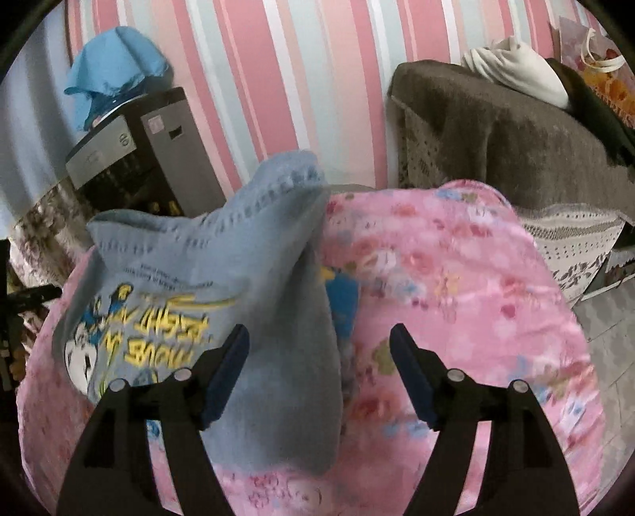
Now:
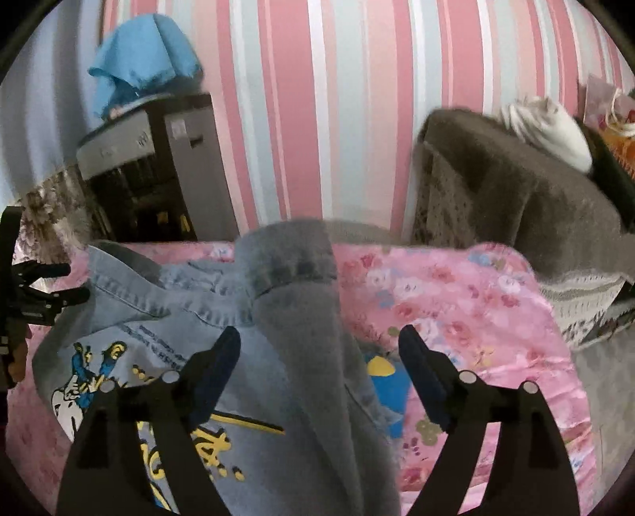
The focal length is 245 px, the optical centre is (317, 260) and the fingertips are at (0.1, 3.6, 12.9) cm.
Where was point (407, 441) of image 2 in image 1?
[362, 370]
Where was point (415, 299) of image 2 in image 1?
[374, 235]
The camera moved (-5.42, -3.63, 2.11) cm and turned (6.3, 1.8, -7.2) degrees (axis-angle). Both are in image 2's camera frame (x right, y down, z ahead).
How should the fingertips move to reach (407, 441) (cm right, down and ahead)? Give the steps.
Same point in image 1: (362, 370)
Lens distortion: too large to triangulate
Estimated depth ≈ 14.6 cm
Right of the camera ≈ 7.2 cm
Down from the camera ≈ 14.4 cm
From the fingertips = (right, down, depth) − fingertips = (7.2, 14.4, 14.6) − (0.1, 3.6, 12.9) = (7.1, 10.8, 1.7) cm
Between the fingers? no
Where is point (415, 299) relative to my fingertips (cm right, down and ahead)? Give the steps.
Same point in image 1: (374, 235)
Lens distortion: too large to triangulate
Estimated depth ≈ 26.8 cm
Right of the camera ≈ 11.5 cm
Down from the camera ≈ 4.5 cm
From the fingertips = (right, down, depth) − fingertips = (11.5, 4.5, 26.8) − (0.1, 3.6, 12.9) = (11.4, 0.9, 13.9) cm
Between the fingers? no
